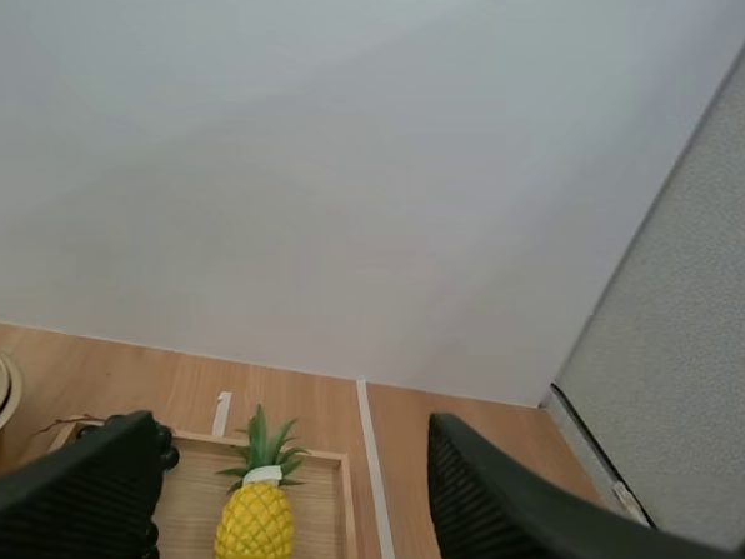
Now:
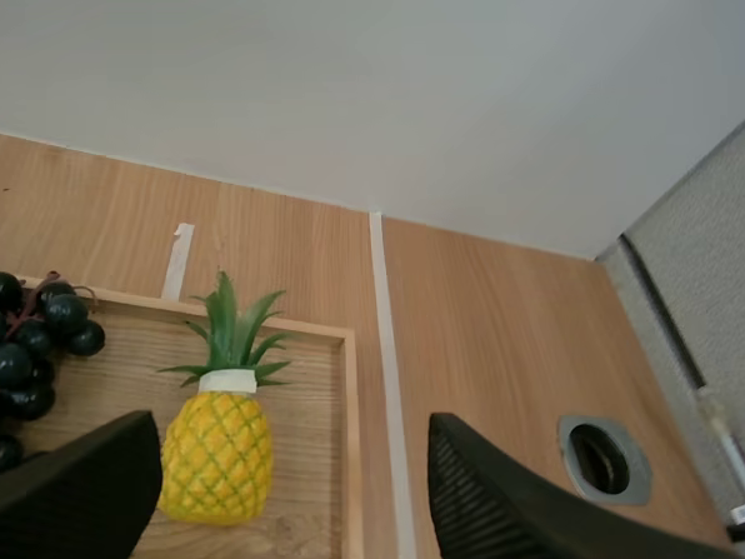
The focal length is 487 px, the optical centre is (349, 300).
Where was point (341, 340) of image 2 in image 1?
[339, 462]
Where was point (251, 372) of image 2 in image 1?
[279, 467]
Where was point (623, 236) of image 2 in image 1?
[553, 385]
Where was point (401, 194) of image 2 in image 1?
[379, 365]
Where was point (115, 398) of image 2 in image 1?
[182, 502]
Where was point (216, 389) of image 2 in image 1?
[255, 480]
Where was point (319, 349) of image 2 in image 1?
[323, 471]
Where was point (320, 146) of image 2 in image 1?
[318, 335]
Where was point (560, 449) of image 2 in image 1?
hidden
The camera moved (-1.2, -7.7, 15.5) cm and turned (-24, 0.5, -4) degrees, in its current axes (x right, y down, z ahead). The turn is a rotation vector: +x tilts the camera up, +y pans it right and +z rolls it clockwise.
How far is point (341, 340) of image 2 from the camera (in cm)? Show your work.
Match in image 1: (339, 462)
Lens distortion: small
Corrected for the turn = (339, 462) rotated by (24, -0.5, 4) degrees = (331, 251)
Shift in y = 251 - 340 = -89 px
Pixels from centre = 251 - 300 = -49 px
Depth = (focal length · move down - pixels from centre · move ahead) / shift = (487 · (-7.7) - (-49) · 15.5) / (-89) = (-3749.9 - (-759.5)) / (-89) = -2990.4 / (-89) = 33.6 cm
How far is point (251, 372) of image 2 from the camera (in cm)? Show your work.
Match in image 1: (279, 467)
Lens distortion: small
Corrected for the turn = (279, 467) rotated by (24, -0.5, 4) degrees = (274, 252)
Shift in y = 252 - 372 = -120 px
Pixels from centre = 252 - 300 = -48 px
Depth = (focal length · move down - pixels from centre · move ahead) / shift = (487 · (-7.7) - (-48) · 15.5) / (-120) = (-3749.9 - (-744)) / (-120) = -3005.9 / (-120) = 25.0 cm
